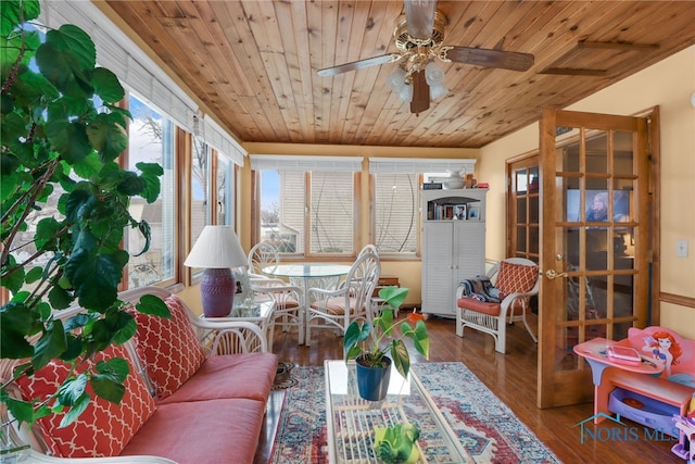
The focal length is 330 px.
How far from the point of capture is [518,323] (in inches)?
159

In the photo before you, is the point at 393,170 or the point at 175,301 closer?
the point at 175,301

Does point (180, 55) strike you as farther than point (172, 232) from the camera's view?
No

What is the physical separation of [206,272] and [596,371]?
2.53 m

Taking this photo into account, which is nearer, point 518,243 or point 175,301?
point 175,301

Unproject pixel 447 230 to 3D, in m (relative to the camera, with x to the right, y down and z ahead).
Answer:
(1.29, -0.01, 4.25)

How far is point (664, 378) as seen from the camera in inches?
76.7

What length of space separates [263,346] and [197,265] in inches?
25.0

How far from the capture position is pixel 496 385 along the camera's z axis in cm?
253

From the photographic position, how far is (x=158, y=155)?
8.23 feet

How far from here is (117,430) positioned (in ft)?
3.65

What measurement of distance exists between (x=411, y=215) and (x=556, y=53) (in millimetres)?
2898

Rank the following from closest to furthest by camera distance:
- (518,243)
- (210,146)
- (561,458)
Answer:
(561,458) < (210,146) < (518,243)

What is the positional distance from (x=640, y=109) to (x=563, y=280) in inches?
56.7

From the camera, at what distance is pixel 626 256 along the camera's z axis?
2334 mm

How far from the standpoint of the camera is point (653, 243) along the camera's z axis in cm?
232

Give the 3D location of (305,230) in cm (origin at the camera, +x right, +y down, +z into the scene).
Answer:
(-60, -2, 478)

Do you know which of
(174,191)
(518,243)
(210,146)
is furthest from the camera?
(518,243)

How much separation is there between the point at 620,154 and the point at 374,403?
2.39m

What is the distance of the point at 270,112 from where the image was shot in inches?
135

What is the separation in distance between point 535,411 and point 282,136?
391cm

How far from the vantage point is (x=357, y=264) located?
113 inches

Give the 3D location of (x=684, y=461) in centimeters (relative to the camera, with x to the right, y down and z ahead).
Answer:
(174, 118, 170)
